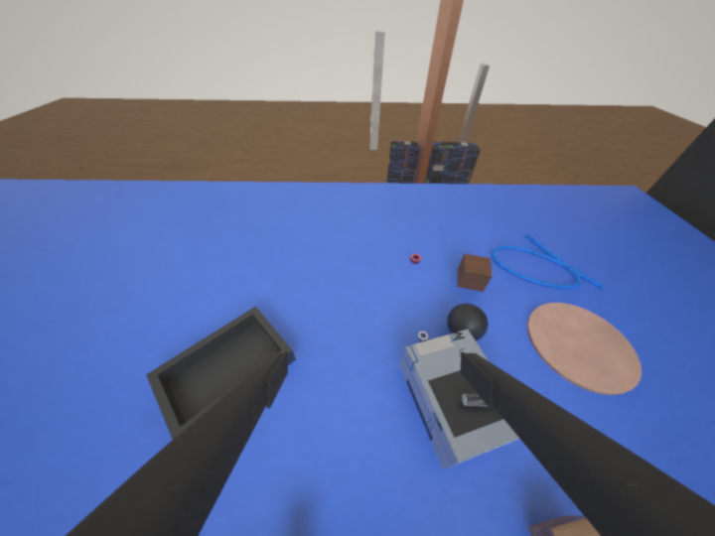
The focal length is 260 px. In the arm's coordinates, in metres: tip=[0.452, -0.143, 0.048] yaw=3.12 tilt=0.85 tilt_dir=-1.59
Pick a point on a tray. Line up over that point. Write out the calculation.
Tray: pixel (213, 368)
Spot straight below the gripper: (364, 433)
Error right in the picture ≈ -0.145 m
Error up in the picture ≈ 0.054 m
Picture right, in the arm's axes = (cos(yaw), sin(yaw)) = (cos(3.12), sin(3.12)) = (-1.000, 0.022)
Picture up, in the arm's axes = (-sin(yaw), cos(yaw)) = (-0.022, -1.000)
Move = error right × picture right + error up × picture up = -0.145 × (-1.000, 0.022) + 0.054 × (-0.022, -1.000) = (0.144, -0.057) m
Target = tip + move = (0.452, -0.143) + (0.144, -0.057) = (0.596, -0.200) m
Length of the move = √(0.144² + (-0.057)²) = 0.155 m
Lined up before the move (within 0.02 m)? 0.155 ≥ 0.02, so no
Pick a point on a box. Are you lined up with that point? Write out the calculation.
Box: pixel (445, 403)
Spot straight below the gripper: (364, 433)
Error right in the picture ≈ 0.061 m
Error up in the picture ≈ 0.011 m
Picture right, in the arm's axes = (cos(yaw), sin(yaw)) = (cos(3.12), sin(3.12)) = (-1.000, 0.022)
Picture up, in the arm's axes = (-sin(yaw), cos(yaw)) = (-0.022, -1.000)
Move = error right × picture right + error up × picture up = 0.061 × (-1.000, 0.022) + 0.011 × (-0.022, -1.000) = (-0.061, -0.010) m
Target = tip + move = (0.452, -0.143) + (-0.061, -0.010) = (0.391, -0.153) m
Length of the move = √((-0.061)² + (-0.010)²) = 0.062 m
Lined up (within 0.02 m)? 0.062 ≥ 0.02, so no
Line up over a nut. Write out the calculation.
Nut: pixel (422, 334)
Spot straight below the gripper: (364, 433)
Error right in the picture ≈ 0.065 m
Error up in the picture ≈ 0.091 m
Picture right, in the arm's axes = (cos(yaw), sin(yaw)) = (cos(3.12), sin(3.12)) = (-1.000, 0.022)
Picture up, in the arm's axes = (-sin(yaw), cos(yaw)) = (-0.022, -1.000)
Move = error right × picture right + error up × picture up = 0.065 × (-1.000, 0.022) + 0.091 × (-0.022, -1.000) = (-0.067, -0.090) m
Target = tip + move = (0.452, -0.143) + (-0.067, -0.090) = (0.385, -0.233) m
Length of the move = √((-0.067)² + (-0.090)²) = 0.112 m
Lined up before the move (within 0.02 m)? 0.112 ≥ 0.02, so no
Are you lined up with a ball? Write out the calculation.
Ball: pixel (468, 320)
Spot straight below the gripper: (364, 433)
Error right in the picture ≈ 0.102 m
Error up in the picture ≈ 0.087 m
Picture right, in the arm's axes = (cos(yaw), sin(yaw)) = (cos(3.12), sin(3.12)) = (-1.000, 0.022)
Picture up, in the arm's axes = (-sin(yaw), cos(yaw)) = (-0.022, -1.000)
Move = error right × picture right + error up × picture up = 0.102 × (-1.000, 0.022) + 0.087 × (-0.022, -1.000) = (-0.104, -0.085) m
Target = tip + move = (0.452, -0.143) + (-0.104, -0.085) = (0.348, -0.228) m
Length of the move = √((-0.104)² + (-0.085)²) = 0.134 m
Lined up (within 0.02 m)? 0.134 ≥ 0.02, so no
